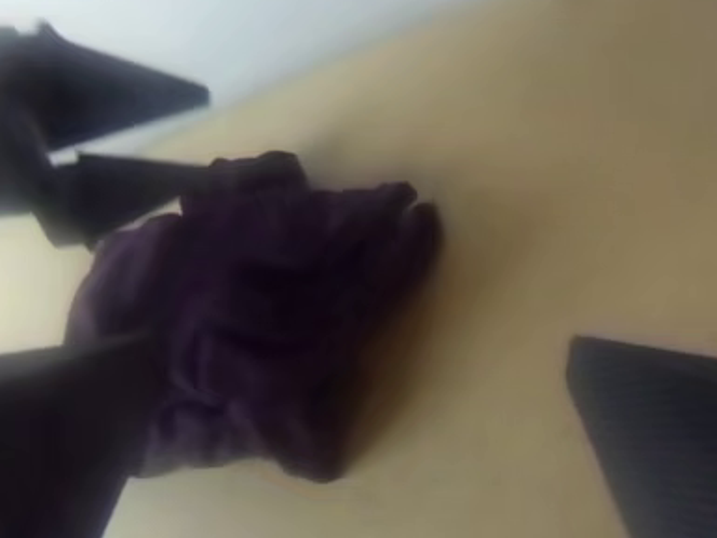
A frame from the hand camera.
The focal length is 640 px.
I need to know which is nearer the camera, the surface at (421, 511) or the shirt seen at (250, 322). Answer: surface at (421, 511)
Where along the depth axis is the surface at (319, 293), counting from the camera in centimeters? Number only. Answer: 34.4
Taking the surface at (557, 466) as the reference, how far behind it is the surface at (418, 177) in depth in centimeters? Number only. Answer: 14.4
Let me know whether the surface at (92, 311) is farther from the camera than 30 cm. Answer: yes
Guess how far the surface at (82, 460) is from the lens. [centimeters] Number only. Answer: 8.2
